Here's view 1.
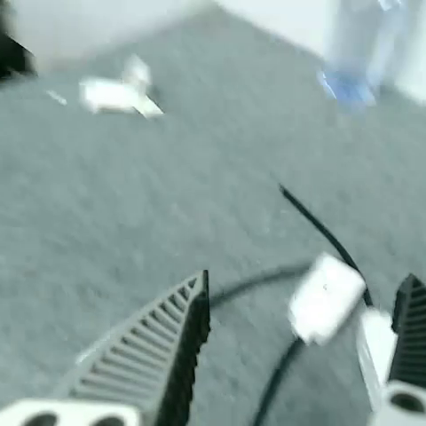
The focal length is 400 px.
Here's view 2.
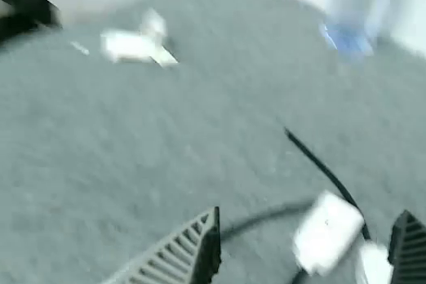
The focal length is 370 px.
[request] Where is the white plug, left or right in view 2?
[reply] Right.
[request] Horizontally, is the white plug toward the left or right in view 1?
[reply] Right.
